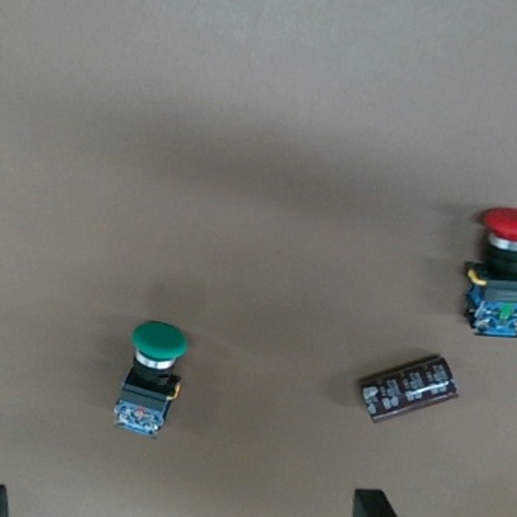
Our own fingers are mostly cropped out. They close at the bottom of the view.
What is the two-direction offset between the gripper axis and the small red-capped push button at (516, 226)?
right 188 mm and up 76 mm
Should the jaws be shifted right to match up with the green button at (162, 341)?
nope
How far away along the pointing direction is the small red-capped push button at (516, 226) from the gripper fingertips?
195 mm
